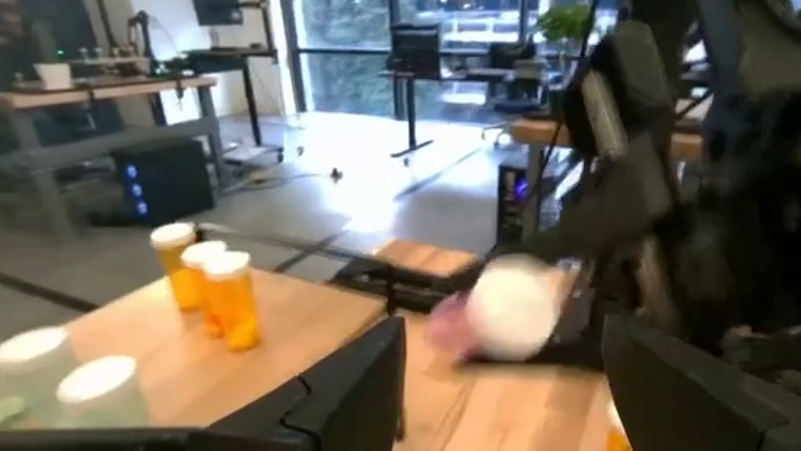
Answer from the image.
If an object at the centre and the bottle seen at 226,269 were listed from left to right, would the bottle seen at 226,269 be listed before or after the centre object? Before.
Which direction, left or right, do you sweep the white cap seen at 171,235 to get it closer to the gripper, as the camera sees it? Right.
